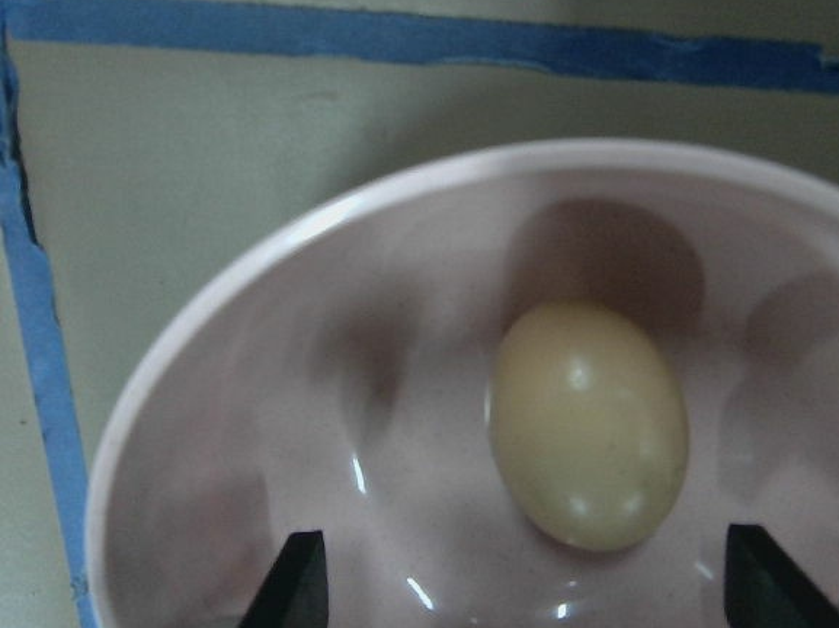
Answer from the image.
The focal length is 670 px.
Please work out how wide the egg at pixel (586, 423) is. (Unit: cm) approximately 4.1 cm
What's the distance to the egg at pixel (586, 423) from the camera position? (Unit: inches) approximately 5.3 in
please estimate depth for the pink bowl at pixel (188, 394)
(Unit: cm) approximately 12.9 cm
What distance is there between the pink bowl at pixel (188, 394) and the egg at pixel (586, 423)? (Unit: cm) approximately 7.8 cm
